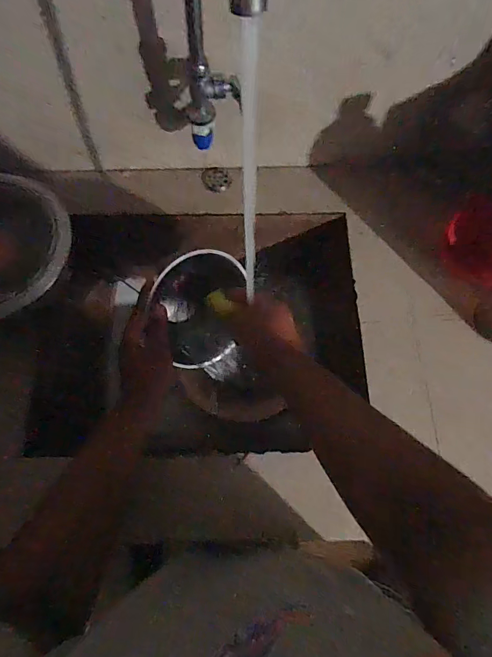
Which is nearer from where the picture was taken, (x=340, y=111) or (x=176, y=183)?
(x=340, y=111)

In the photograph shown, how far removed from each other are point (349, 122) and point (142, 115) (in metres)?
0.317

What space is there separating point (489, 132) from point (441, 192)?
0.319 feet

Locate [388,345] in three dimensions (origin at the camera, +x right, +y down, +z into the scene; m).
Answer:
(0.216, 0.027, 0.600)

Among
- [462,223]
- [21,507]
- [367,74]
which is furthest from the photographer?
[462,223]

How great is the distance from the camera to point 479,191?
1.984ft

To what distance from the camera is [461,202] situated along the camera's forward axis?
0.623 m

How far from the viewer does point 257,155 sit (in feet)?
2.134

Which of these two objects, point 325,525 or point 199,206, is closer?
point 325,525

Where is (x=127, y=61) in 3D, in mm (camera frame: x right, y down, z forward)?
(-158, -353, 521)

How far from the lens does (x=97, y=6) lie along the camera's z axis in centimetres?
47.1

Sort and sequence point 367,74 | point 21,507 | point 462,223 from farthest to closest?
point 462,223
point 367,74
point 21,507

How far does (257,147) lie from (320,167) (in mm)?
113

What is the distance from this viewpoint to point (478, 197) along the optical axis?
60.8 cm

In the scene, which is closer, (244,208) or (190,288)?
(190,288)

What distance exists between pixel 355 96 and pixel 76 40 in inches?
15.40

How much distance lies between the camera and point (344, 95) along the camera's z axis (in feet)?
1.936

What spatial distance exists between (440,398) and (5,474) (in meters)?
0.600

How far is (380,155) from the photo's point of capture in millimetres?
642

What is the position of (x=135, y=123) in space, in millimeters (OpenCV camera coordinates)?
(-167, -309, 594)

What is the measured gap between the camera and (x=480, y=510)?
1.105 feet

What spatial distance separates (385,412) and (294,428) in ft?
0.441

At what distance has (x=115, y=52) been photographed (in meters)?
0.515
